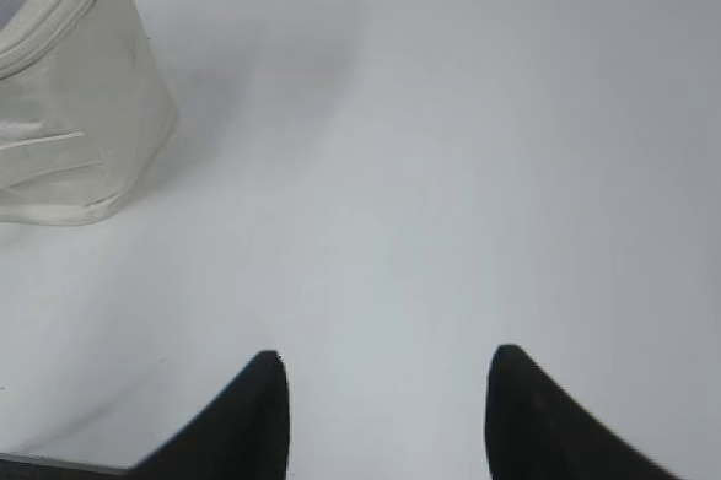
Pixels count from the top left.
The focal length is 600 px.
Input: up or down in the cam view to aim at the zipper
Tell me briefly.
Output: Go up.
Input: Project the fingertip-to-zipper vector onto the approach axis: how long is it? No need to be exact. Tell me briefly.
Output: Looks like 24 centimeters.
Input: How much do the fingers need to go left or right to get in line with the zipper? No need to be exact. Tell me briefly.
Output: Around 17 centimeters to the left.
